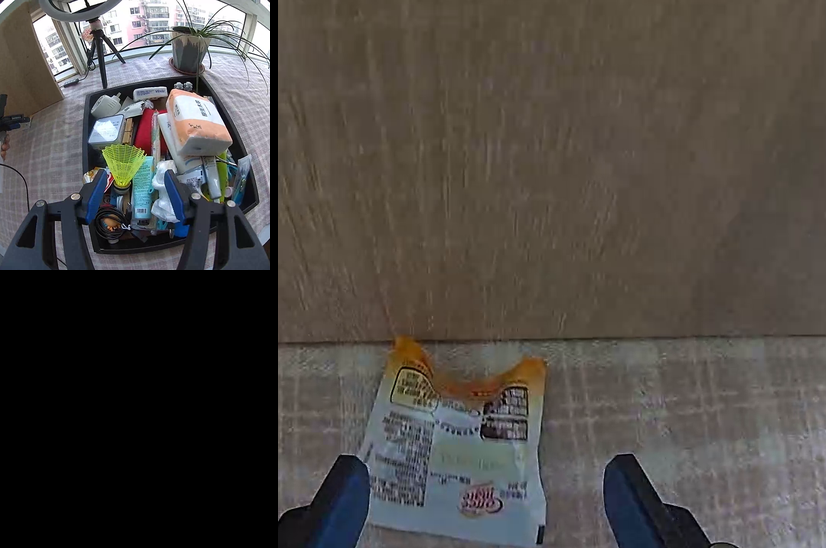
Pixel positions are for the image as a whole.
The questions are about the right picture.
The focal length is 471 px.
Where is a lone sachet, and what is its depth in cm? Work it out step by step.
Position in the image: (461, 456)
Edges: (366, 429), (539, 454)
Size in the image = √((539 - 366)² + (454 - 429)²) = 175 px
Real size ≈ 5.3 cm
Depth = focal length × real size / size in the image = 471 × 5.3 / 175 = 14.3 cm
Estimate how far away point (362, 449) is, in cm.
13.6
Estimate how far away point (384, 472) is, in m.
0.134
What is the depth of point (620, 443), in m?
0.140
